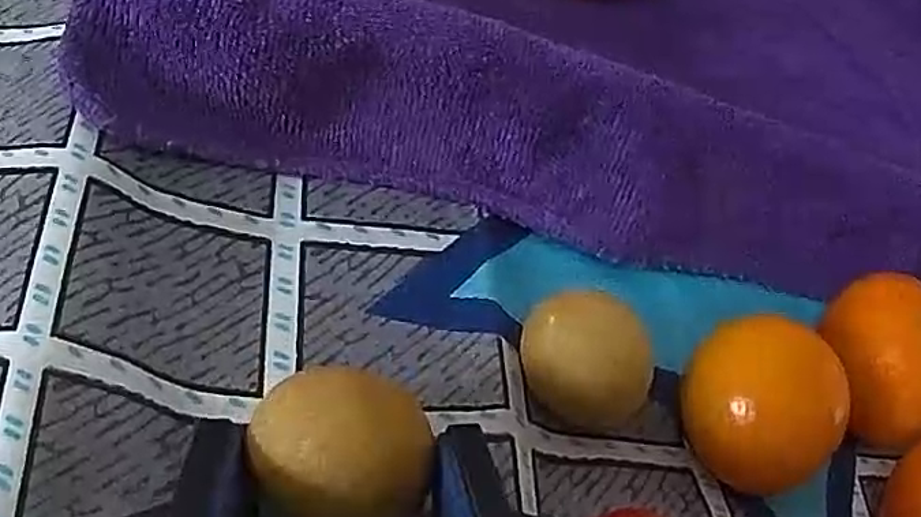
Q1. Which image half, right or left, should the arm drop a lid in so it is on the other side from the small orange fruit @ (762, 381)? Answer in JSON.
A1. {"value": "left"}

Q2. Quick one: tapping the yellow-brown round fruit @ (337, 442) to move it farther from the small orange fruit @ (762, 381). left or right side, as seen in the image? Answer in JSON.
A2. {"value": "right"}

